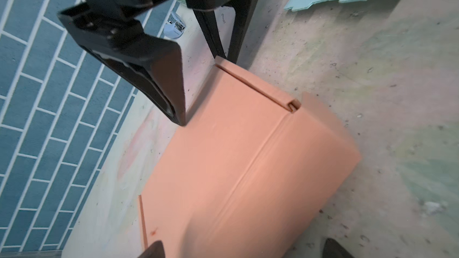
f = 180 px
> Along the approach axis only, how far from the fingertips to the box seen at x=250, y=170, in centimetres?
1.2 centimetres
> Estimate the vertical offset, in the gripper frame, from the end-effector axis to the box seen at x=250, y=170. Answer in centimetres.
up: 3.7 centimetres
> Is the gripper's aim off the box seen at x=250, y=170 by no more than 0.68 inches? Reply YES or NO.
NO
